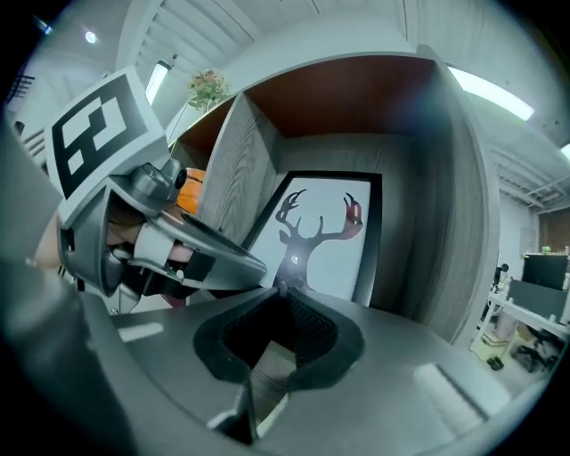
Query: the depth at the spot at [232, 156] (m)? No need to be exact. Leave out the unit.
Result: 0.17
Query: Is it the case that the spot at [246, 172] lies farther from the camera than the spot at [194, 281]? Reply YES or NO.
Result: YES
Query: what is distance of the spot at [246, 268] to the camera
Report lengths in m. No need to be exact. Leave out the unit.
Result: 0.10
